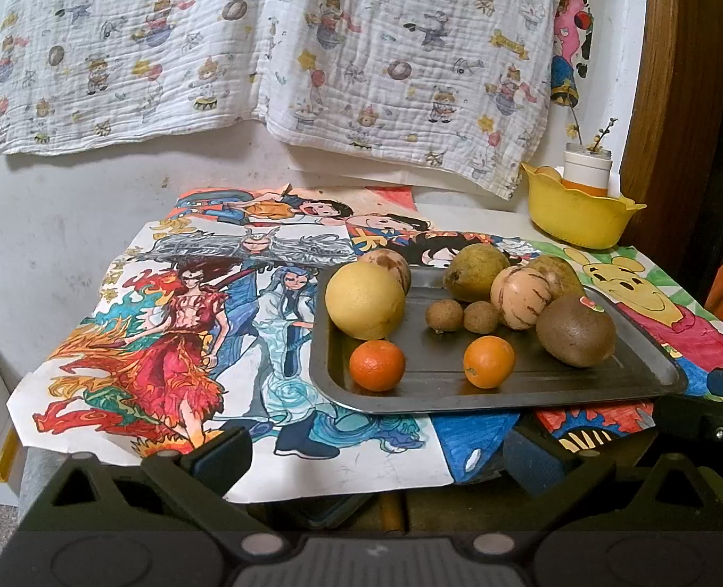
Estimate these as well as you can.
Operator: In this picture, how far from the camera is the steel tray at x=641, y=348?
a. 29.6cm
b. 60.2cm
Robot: a
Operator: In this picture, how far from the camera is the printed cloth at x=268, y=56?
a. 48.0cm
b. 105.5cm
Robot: a
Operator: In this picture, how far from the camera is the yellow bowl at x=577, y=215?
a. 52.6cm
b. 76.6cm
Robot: a
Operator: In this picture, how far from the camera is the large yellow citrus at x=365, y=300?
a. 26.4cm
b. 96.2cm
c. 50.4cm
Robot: a
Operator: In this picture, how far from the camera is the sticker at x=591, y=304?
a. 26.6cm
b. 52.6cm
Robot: a
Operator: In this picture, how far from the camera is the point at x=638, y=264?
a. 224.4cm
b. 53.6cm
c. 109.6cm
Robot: b
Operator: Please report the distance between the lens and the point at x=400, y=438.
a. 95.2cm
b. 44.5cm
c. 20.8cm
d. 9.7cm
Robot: c
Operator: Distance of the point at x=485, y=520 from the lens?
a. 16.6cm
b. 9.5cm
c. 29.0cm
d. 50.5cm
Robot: a
